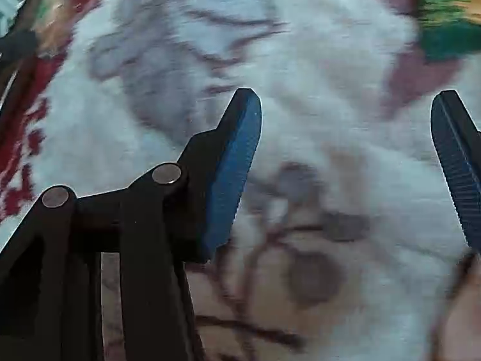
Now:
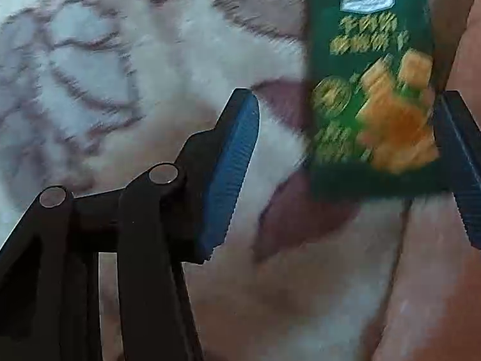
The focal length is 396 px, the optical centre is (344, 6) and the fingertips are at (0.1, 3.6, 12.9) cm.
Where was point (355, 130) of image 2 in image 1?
out of view
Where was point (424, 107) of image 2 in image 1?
out of view
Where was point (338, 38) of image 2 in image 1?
out of view
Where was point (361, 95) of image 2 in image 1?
out of view
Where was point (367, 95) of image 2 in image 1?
out of view
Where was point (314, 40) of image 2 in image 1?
out of view
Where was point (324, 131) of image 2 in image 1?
[429, 4]
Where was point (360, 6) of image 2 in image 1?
out of view
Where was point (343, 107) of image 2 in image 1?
out of view
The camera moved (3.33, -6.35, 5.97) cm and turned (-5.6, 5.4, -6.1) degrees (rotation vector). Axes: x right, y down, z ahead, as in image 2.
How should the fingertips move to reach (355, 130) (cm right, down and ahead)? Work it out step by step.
Same point in image 1: out of view, so can't triangulate
Depth ≈ 14.0 cm
Right of the camera = (x - centre x) × depth / focal length = (355 - 344) × 14.0 / 396 = 0.4 cm
Down from the camera = (y - centre y) × depth / focal length = (130 - 6) × 14.0 / 396 = 4.4 cm
Offset = (right, down, depth) - fingertips = (0.4, 4.4, 14.0) - (0.1, 3.6, 12.9) = (0.3, 0.8, 1.1) cm
If I closed now, would that point be between the fingertips? maybe
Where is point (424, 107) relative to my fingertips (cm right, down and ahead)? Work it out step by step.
Same point in image 1: out of view, so can't triangulate
Depth ≈ 14.0 cm
Right of the camera = (x - centre x) × depth / focal length = (424 - 344) × 14.0 / 396 = 2.8 cm
Down from the camera = (y - centre y) × depth / focal length = (107 - 6) × 14.0 / 396 = 3.6 cm
Offset = (right, down, depth) - fingertips = (2.8, 3.6, 14.0) - (0.1, 3.6, 12.9) = (2.7, 0.0, 1.1) cm
If I closed now, would that point be between the fingertips? maybe
